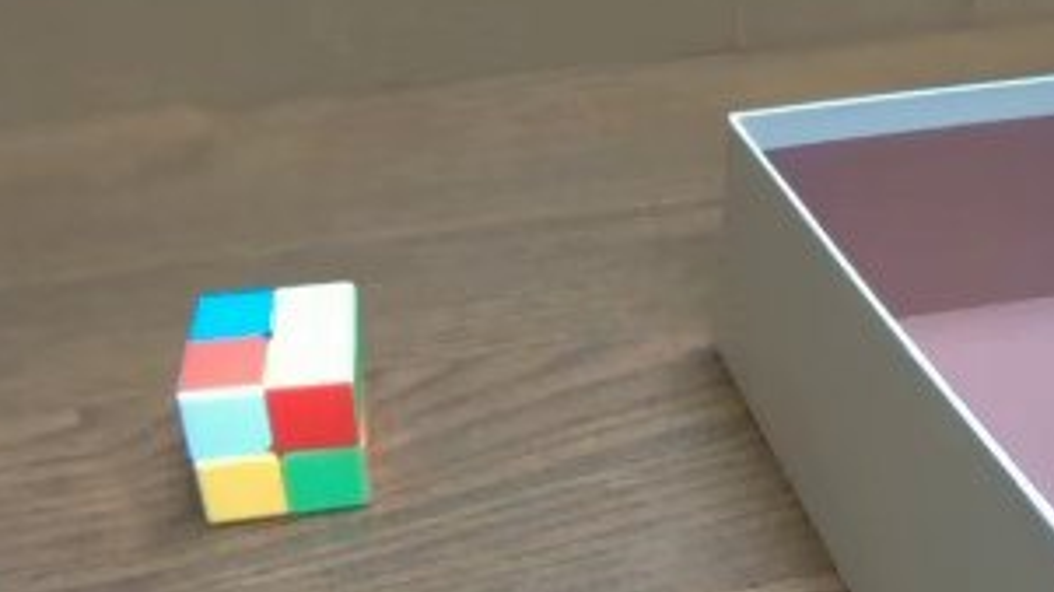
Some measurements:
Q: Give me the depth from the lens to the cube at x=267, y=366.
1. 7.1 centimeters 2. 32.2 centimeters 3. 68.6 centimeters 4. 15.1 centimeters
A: 2. 32.2 centimeters
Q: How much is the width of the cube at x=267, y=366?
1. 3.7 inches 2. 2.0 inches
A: 2. 2.0 inches
